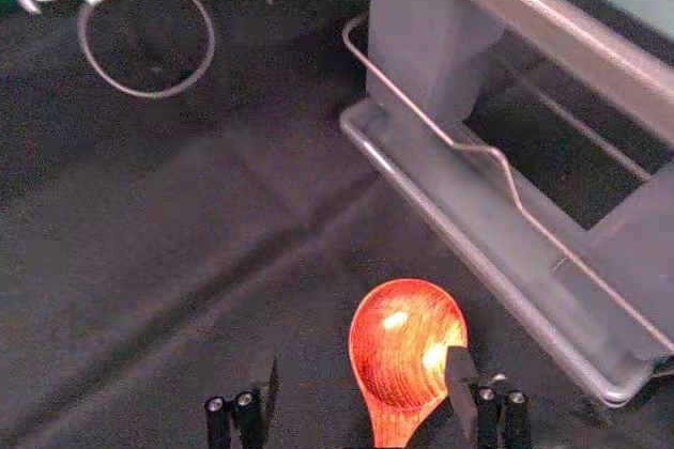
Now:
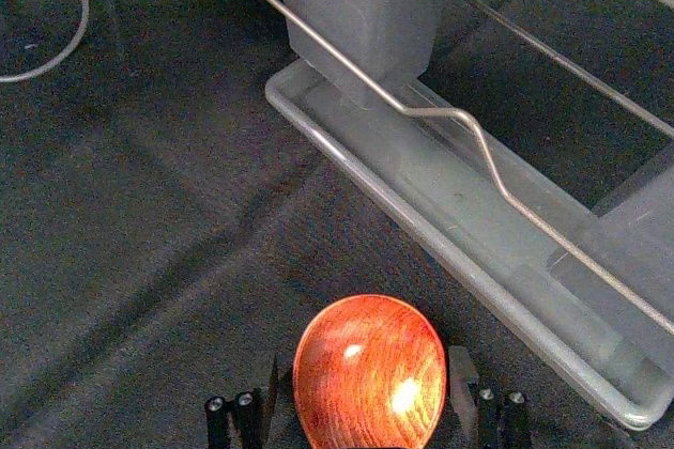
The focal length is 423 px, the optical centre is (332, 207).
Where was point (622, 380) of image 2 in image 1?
[605, 365]
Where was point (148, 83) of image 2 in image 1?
[244, 105]
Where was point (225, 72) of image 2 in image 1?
[305, 101]
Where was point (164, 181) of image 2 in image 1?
[254, 181]
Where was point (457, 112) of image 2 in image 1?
[491, 149]
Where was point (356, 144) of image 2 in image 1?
[408, 167]
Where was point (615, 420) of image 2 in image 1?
[597, 398]
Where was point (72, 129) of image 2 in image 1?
[185, 135]
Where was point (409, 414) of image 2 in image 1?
[434, 372]
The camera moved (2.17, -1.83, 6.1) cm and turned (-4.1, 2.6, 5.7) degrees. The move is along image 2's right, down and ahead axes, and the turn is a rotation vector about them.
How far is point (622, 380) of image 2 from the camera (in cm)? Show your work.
In image 1: (605, 365)
Lens distortion: small
With the camera's turn undone = (605, 365) rotated by (4.1, -2.6, -5.7) degrees = (585, 302)
Parallax in y = 302 - 380 = -78 px
Pixels from centre = 302 - 207 = 95 px
Depth = (focal length · move down - pixels from centre · move ahead) / parallax = (423 · (-1.83) - 95 · 6.1) / (-78) = (-774.09 - 579.5) / (-78) = -1353.59 / (-78) = 17.4 cm
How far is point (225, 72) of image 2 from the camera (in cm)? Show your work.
In image 1: (305, 101)
Lens distortion: small
With the camera's turn undone = (305, 101) rotated by (4.1, -2.6, -5.7) degrees = (273, 72)
Parallax in x = 273 - 225 = 48 px
Pixels from centre = 273 - 332 = -59 px
Depth = (focal length · move right - pixels from centre · move ahead) / parallax = (423 · 2.17 - (-59) · 6.1) / 48 = (917.91 - (-359.9)) / 48 = 1277.81 / 48 = 26.6 cm
